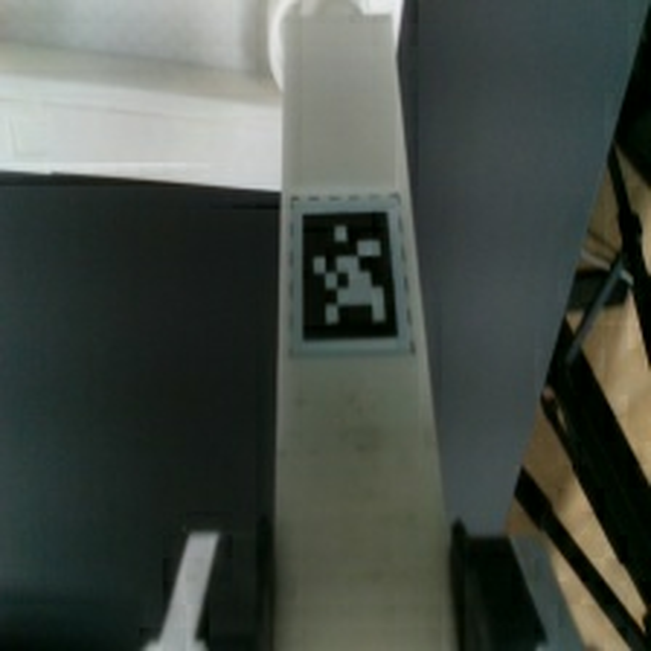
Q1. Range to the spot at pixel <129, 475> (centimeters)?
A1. 34.7cm

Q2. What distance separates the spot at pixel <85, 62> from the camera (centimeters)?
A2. 23.2cm

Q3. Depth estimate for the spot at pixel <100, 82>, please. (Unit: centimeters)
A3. 22.3cm

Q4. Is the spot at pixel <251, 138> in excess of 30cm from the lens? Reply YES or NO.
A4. NO

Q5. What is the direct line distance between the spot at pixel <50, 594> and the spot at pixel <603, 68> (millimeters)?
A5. 466mm

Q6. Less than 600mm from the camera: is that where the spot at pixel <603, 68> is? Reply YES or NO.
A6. YES

